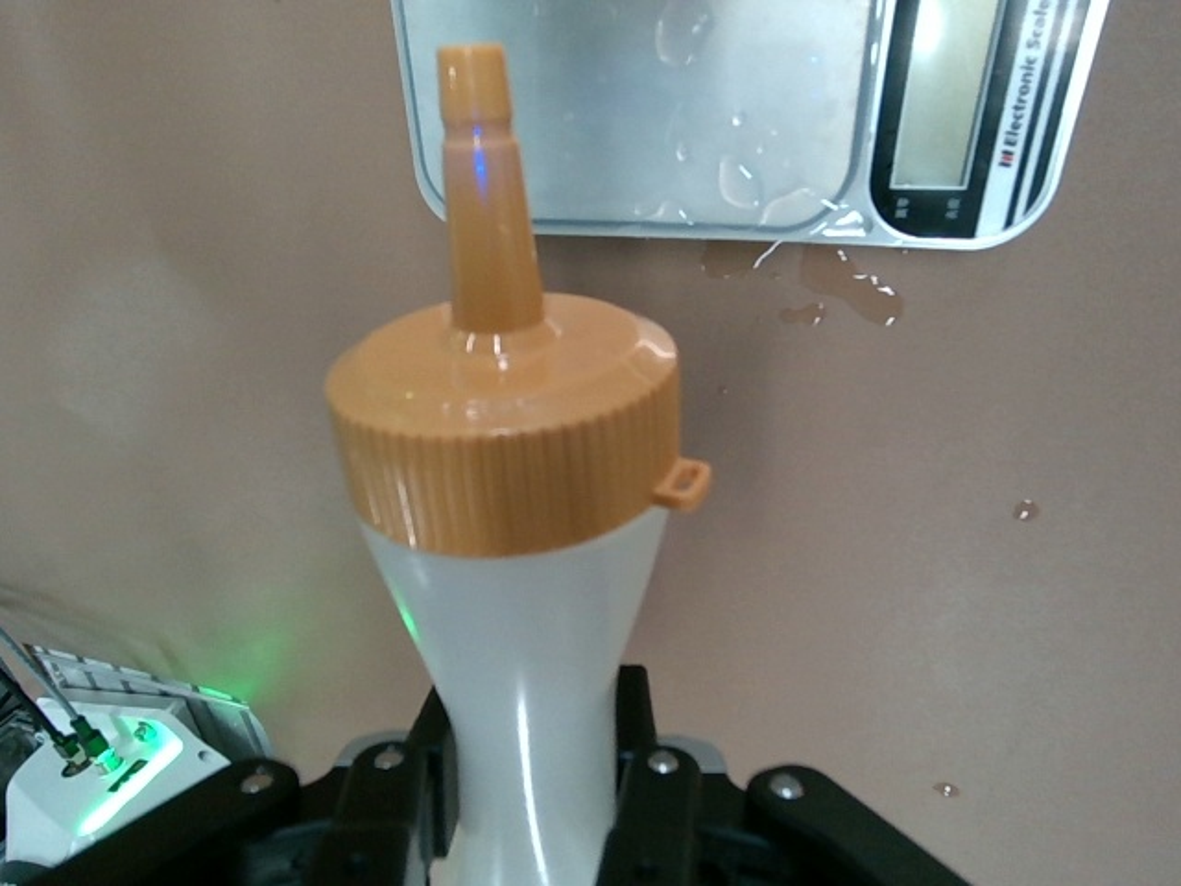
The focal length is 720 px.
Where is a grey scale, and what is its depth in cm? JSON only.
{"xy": [739, 111], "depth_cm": 20.8}
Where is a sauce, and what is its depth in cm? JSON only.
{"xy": [526, 591], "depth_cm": 9.6}
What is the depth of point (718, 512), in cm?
31.8
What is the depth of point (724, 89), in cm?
20.6
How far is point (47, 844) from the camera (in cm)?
48.8
